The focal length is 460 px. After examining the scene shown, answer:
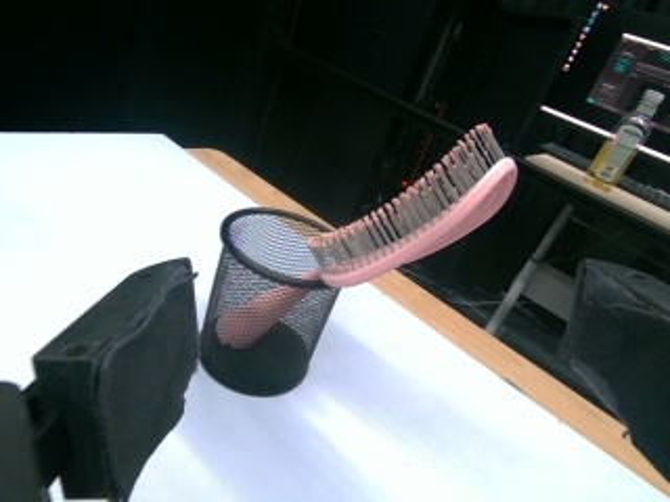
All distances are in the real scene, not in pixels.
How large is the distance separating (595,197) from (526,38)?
845 millimetres

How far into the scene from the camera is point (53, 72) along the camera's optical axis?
114.1 cm

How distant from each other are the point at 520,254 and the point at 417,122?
30.72 inches

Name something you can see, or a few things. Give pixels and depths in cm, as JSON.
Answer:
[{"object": "cup", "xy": [269, 304], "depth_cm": 27.1}, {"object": "yellow bottle", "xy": [620, 143], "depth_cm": 108.2}]

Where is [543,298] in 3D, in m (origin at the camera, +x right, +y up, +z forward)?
(0.761, -0.172, 1.644)

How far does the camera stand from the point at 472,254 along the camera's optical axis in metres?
1.775

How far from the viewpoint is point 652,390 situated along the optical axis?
2.89 inches

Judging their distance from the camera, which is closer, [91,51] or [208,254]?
[208,254]

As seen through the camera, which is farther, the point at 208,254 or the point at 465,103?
the point at 465,103

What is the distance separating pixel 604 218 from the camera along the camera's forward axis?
977 millimetres

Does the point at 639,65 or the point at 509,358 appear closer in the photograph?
the point at 509,358

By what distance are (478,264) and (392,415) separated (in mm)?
1533

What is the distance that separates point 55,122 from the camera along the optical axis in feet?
3.970

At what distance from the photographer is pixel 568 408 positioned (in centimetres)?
44.6

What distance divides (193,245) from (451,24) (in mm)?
1780

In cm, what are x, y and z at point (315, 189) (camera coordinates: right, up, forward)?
(-7.2, 22.8, 168.2)

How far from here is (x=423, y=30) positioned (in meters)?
1.428

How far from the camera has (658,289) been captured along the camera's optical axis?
0.260 feet
